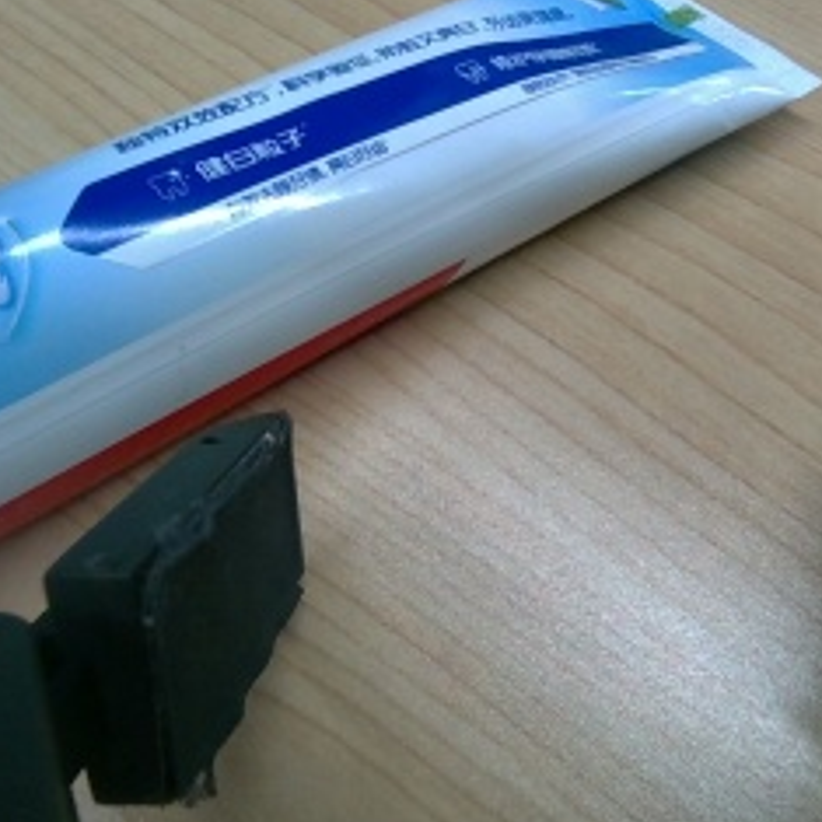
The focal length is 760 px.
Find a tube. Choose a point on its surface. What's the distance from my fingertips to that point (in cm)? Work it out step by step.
Where the fingertips would meet: pixel (587, 456), depth ~ 11.2 cm
Tube: pixel (313, 187), depth ~ 10.1 cm
Ahead = object depth - fingertip depth = 10.1 - 11.2 = -1.1 cm
Right of the fingertips ~ -3.7 cm
Down from the fingertips ~ -3.7 cm
Total distance = sqrt(ahead**2 + right**2 + down**2) = sqrt((-1.1)**2 + (-3.7)**2 + (-3.7)**2) = 5.3 cm
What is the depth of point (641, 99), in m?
0.125
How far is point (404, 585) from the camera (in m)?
0.103
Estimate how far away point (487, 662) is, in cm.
9.8
